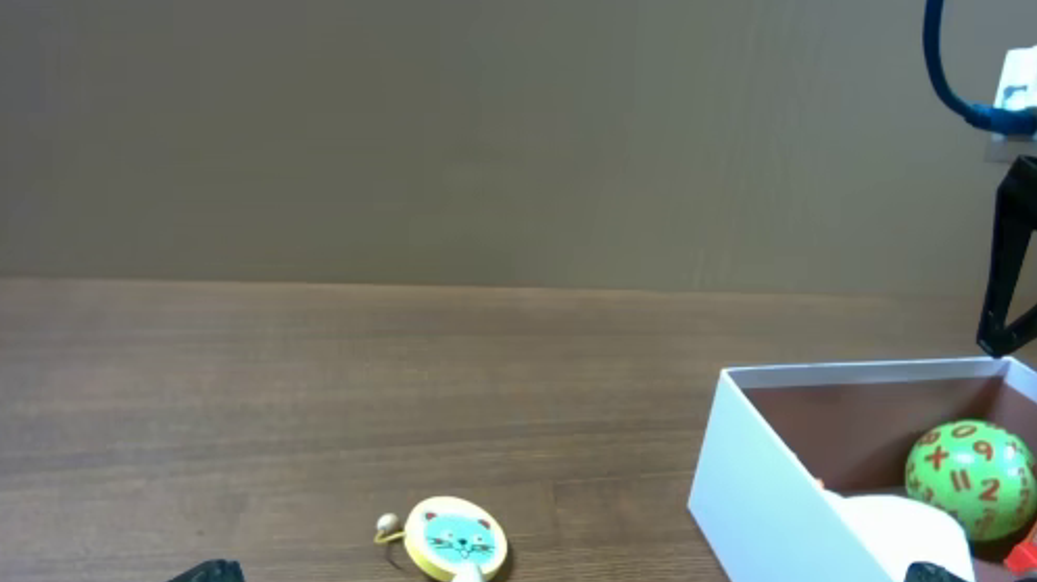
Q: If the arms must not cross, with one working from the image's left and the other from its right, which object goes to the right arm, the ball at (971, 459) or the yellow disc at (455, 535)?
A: the ball
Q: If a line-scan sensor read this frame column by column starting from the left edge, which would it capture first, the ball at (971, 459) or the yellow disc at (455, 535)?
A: the yellow disc
